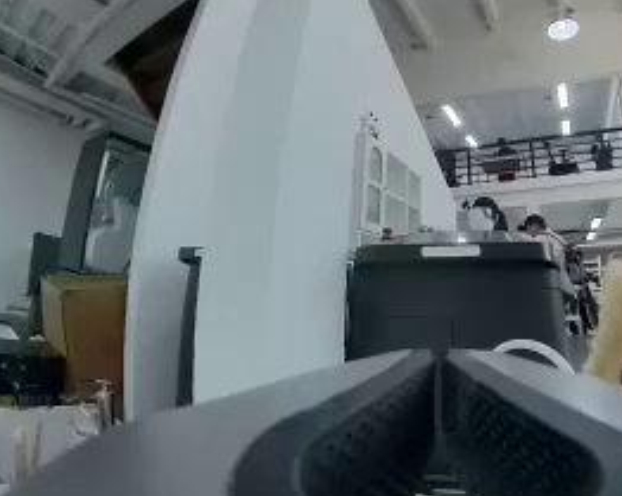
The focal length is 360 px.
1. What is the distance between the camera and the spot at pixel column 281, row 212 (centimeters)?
69.0 cm.
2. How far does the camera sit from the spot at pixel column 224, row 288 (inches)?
29.3 in.
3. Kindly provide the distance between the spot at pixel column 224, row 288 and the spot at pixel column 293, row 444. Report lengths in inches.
27.3 in.
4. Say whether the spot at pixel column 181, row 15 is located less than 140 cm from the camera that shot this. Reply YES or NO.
NO.
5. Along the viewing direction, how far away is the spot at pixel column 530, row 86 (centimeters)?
467.9 cm.
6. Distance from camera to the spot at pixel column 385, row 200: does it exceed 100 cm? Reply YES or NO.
YES.
